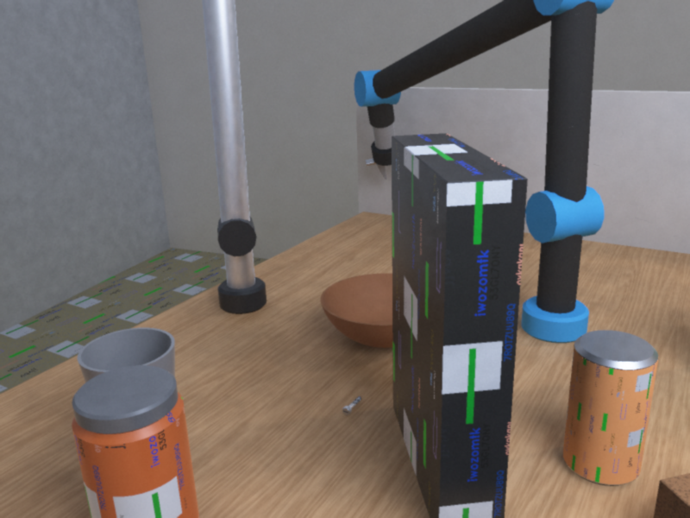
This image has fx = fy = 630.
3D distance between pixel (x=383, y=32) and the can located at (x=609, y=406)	2753 mm.
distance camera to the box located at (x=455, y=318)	424 mm.
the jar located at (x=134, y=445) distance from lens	434 mm.
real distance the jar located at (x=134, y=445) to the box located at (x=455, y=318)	238 mm.
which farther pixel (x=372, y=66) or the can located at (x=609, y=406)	Pixel (x=372, y=66).
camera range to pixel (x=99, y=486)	445 mm.
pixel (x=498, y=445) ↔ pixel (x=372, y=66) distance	2819 mm.
